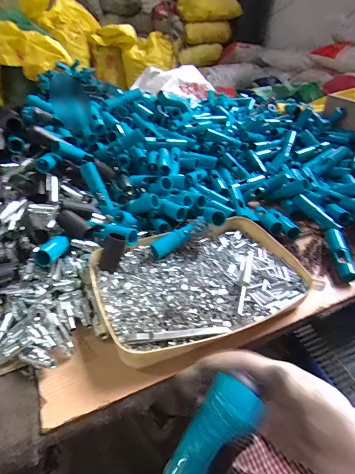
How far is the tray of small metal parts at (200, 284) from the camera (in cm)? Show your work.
Edge pixels: (100, 320), (298, 261)
Physical size ≈ 34.8 cm
Size in pixels = √((298 - 100)² + (320 - 261)²) = 207 px
Focal length ≈ 270 px
Distance from the camera = focal length · physical size / size in pixels = 270 · 34.8 / 207 = 45.4 cm
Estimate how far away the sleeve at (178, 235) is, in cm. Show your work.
Edge pixels: (151, 253), (205, 220)
Physical size ≈ 11.2 cm
Size in pixels = √((205 - 151)² + (253 - 220)²) = 63 px
Distance from the camera = focal length · physical size / size in pixels = 270 · 11.2 / 63 = 48.0 cm
